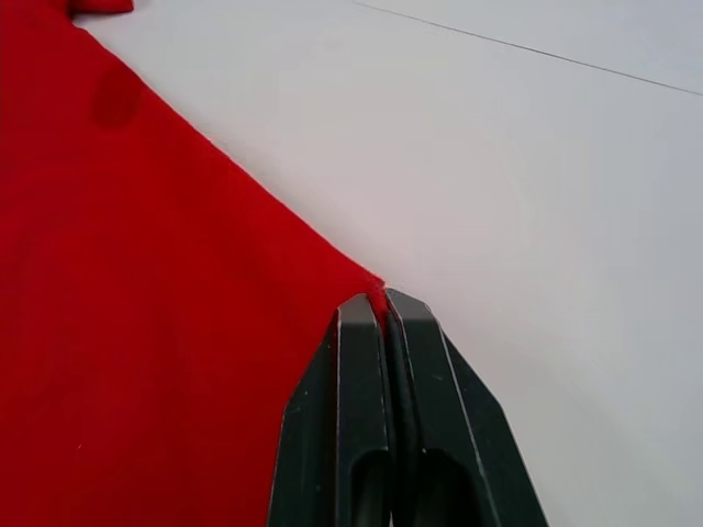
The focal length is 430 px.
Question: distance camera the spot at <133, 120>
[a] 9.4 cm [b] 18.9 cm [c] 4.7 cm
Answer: b

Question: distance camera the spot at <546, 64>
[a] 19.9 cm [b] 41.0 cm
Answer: a

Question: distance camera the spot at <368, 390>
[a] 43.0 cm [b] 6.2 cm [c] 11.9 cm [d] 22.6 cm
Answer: b

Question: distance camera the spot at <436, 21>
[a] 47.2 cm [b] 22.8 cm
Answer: b

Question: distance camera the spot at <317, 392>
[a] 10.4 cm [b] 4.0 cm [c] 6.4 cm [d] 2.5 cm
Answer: c

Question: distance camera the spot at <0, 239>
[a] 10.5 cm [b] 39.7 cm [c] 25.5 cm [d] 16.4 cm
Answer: d

